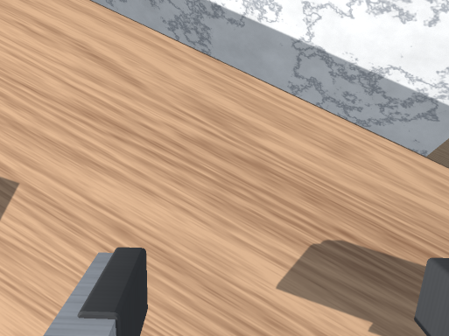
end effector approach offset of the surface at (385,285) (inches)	1.6
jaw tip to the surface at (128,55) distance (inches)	6.0
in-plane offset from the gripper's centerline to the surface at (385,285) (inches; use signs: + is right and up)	2.1, -0.9
